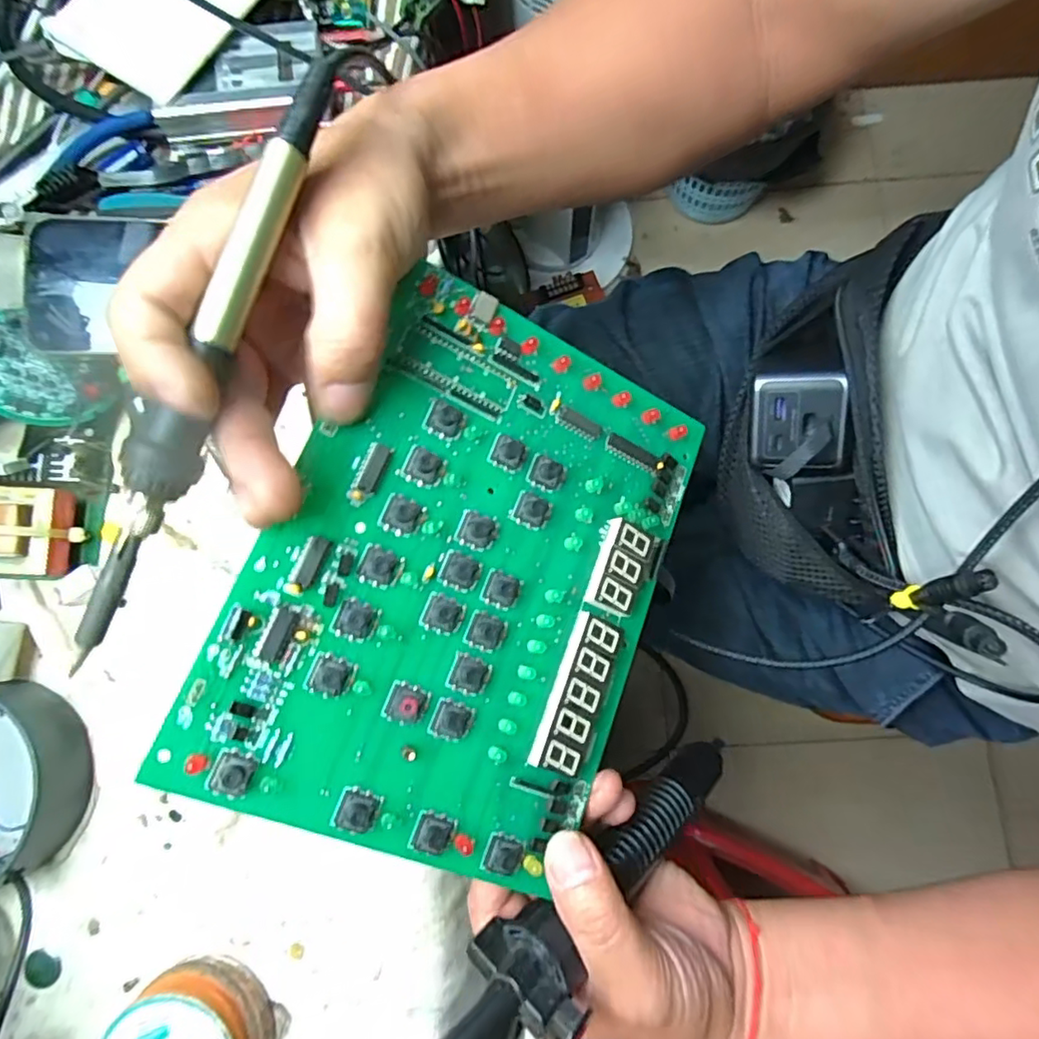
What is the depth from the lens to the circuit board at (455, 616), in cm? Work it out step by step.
Edge pixels: (583, 353), (339, 840)
Physical size across the view: about 21.8 cm
Size in the image = sqrt((583 - 339)^2 + (840 - 353)^2) = 545 px
Focal length: about 590 px
Depth = focal length * physical size / size in the image = 590 * 21.8 / 545 = 23.6 cm
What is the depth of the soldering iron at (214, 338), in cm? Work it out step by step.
Edge pixels: (354, 46), (70, 672)
Physical size across the view: about 21.4 cm
Size in the image = sqrt((354 - 70)^2 + (672 - 46)^2) = 687 px
Depth = focal length * physical size / size in the image = 590 * 21.4 / 687 = 18.4 cm
